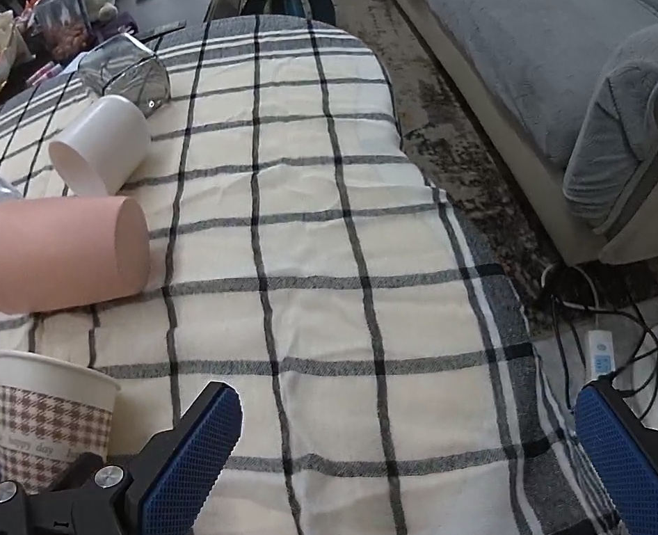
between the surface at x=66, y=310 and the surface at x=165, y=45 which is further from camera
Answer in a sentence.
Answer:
Between the surface at x=165, y=45 and the surface at x=66, y=310, the one that lies farther from the camera is the surface at x=165, y=45.
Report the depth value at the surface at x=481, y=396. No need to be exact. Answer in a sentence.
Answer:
The z-distance from the camera to the surface at x=481, y=396 is 204 mm.
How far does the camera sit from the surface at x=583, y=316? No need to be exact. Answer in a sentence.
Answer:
Looking through the camera, the surface at x=583, y=316 is about 704 mm away.
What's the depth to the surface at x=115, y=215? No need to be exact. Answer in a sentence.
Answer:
Looking through the camera, the surface at x=115, y=215 is about 219 mm away.
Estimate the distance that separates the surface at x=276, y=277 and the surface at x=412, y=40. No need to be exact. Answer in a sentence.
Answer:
A string stretched from the surface at x=276, y=277 to the surface at x=412, y=40 would measure 1369 mm.
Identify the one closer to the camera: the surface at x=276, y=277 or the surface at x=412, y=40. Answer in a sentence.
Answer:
Checking the surface at x=276, y=277 against the surface at x=412, y=40, the one with less depth is the surface at x=276, y=277.
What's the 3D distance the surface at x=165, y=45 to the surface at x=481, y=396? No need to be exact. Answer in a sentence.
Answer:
A string stretched from the surface at x=165, y=45 to the surface at x=481, y=396 would measure 491 mm.
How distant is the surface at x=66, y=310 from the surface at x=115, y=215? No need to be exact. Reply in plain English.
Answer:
Straight-line distance, the surface at x=115, y=215 to the surface at x=66, y=310: 88 mm.
